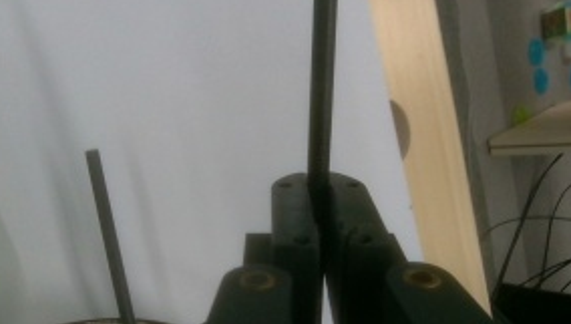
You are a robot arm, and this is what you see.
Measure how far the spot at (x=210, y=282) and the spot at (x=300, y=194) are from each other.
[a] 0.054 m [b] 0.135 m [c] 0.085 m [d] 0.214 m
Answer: b
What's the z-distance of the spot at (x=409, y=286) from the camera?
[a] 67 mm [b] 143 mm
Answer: a
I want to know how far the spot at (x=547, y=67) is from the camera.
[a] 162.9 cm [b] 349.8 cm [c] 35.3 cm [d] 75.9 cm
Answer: a
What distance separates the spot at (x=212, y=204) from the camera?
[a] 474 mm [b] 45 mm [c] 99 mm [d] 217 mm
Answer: d
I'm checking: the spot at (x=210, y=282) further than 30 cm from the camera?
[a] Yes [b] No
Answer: b
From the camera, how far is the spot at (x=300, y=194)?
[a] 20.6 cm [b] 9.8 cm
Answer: b
